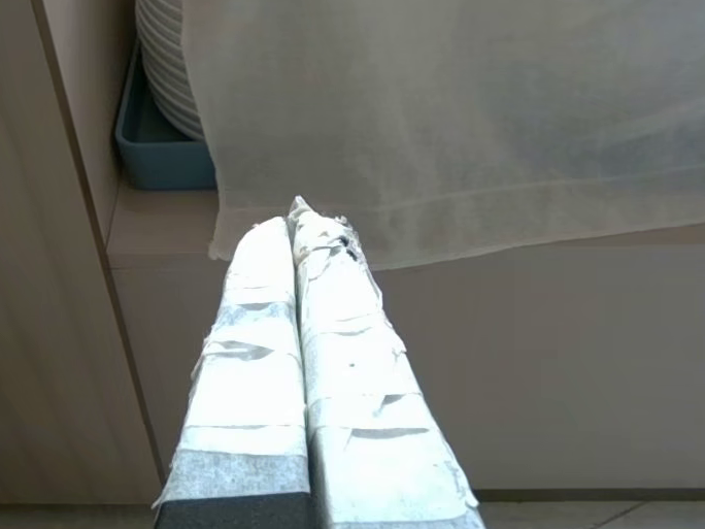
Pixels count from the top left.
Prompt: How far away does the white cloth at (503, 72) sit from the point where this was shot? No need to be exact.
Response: 42 cm

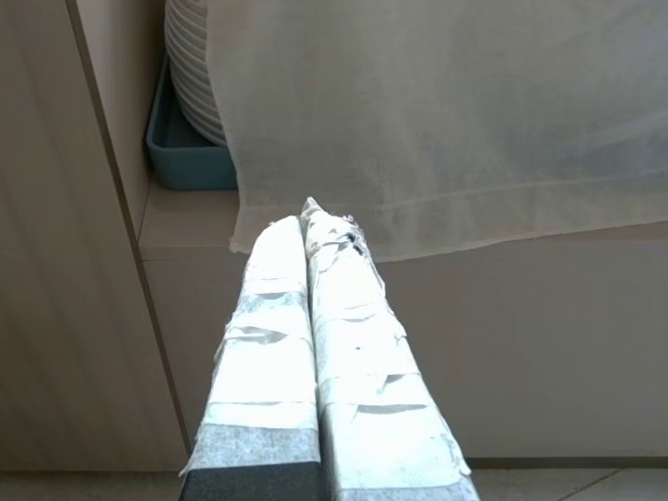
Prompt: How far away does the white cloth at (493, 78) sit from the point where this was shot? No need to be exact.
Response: 41 cm

